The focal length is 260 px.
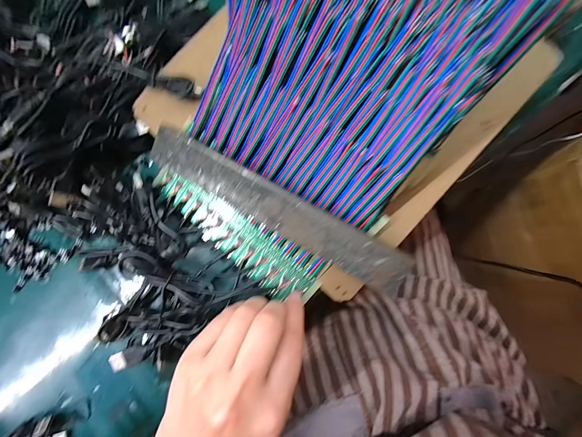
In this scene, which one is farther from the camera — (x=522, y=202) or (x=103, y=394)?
(x=522, y=202)

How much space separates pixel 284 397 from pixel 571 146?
0.630 m

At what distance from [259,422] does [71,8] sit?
41.6cm

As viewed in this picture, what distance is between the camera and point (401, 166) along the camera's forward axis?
166 mm

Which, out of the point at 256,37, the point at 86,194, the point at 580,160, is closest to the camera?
the point at 256,37

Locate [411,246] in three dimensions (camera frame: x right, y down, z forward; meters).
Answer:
(0.172, 0.039, 0.373)

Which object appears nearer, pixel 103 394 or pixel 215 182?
pixel 215 182

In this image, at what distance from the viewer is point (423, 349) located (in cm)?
26.9

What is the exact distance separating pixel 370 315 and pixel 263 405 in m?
0.223

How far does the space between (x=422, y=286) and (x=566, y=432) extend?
0.920m

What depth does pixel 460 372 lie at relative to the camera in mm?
251

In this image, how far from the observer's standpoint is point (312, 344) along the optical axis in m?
0.308

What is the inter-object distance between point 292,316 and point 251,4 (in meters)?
0.204

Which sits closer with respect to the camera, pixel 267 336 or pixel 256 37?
pixel 267 336

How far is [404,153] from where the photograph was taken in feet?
0.535

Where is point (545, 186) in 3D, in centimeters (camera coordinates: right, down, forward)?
(45.4, -5.7, 46.6)

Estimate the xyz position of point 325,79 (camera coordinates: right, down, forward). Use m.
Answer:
(0.022, -0.090, 0.168)

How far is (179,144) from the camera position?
0.661 feet

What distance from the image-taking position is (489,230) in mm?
630

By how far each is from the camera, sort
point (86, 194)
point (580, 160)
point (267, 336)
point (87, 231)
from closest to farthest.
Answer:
point (267, 336) → point (86, 194) → point (87, 231) → point (580, 160)

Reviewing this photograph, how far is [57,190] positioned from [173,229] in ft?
0.375

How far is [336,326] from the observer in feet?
1.039

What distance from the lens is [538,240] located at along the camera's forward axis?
52.0cm
